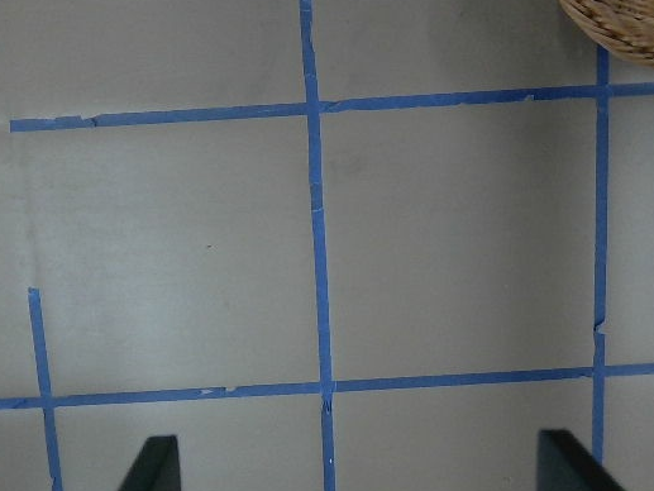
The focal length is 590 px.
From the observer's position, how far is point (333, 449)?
1.722ft

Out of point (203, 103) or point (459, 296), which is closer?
point (203, 103)

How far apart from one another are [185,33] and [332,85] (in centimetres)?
12.4

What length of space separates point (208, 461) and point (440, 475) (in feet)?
0.68

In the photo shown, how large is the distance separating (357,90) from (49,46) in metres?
0.25

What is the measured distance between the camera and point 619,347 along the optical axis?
0.52 metres

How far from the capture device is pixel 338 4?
0.47 m

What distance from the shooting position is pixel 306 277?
499 millimetres

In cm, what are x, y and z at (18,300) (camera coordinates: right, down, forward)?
(-26.4, 4.7, 49.7)

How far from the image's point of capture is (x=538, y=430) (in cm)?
52.6

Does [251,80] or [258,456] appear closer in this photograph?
[251,80]

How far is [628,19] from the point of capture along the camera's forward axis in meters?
0.45

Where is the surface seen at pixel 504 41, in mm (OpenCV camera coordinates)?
(142, -164, 472)

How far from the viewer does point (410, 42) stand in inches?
18.53

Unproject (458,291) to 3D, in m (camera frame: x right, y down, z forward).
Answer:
(0.112, 0.039, 0.504)

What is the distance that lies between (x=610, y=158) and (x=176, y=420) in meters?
0.43

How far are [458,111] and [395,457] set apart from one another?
11.96 inches

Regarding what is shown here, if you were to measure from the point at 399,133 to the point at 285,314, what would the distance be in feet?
0.59

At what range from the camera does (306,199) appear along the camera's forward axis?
488mm

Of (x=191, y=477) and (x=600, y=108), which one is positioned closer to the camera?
(x=600, y=108)

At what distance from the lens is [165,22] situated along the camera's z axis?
463mm
